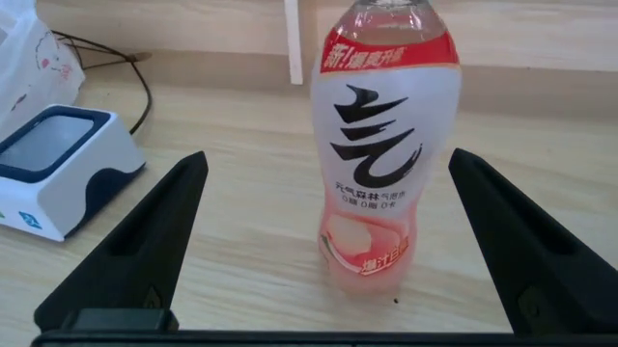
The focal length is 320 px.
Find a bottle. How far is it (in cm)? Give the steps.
Location: (380, 165)
Endpoints: (318, 146), (441, 146)
Size in pixels = 441 - 318 = 123 px
Actual size: about 5.3 cm
Depth = focal length * actual size / size in pixels = 320 * 5.3 / 123 = 13.8 cm
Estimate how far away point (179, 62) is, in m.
0.562
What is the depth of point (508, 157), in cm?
31.6
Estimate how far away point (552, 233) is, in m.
0.080
